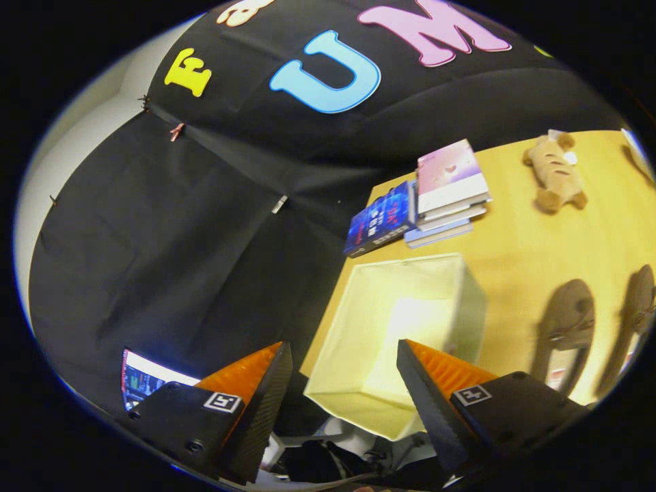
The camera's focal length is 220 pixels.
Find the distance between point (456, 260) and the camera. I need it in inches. 9.7
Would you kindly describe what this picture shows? A gripper with orange-lined fingers is held over a cream-coloured open bin on a light wooden table, with books, a plush toy and a pair of brown shoes nearby and a black cloth with colourful letters behind.
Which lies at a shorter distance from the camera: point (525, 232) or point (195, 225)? point (525, 232)
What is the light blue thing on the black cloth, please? It is a decorative cut-out of the letter U.
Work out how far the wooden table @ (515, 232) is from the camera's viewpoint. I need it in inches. 12.9
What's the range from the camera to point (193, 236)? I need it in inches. 32.9
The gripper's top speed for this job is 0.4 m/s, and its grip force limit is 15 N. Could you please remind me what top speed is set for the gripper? The gripper's top speed is set to 0.4 m/s.
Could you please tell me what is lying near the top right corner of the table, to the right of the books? It is a light brown stuffed toy animal.
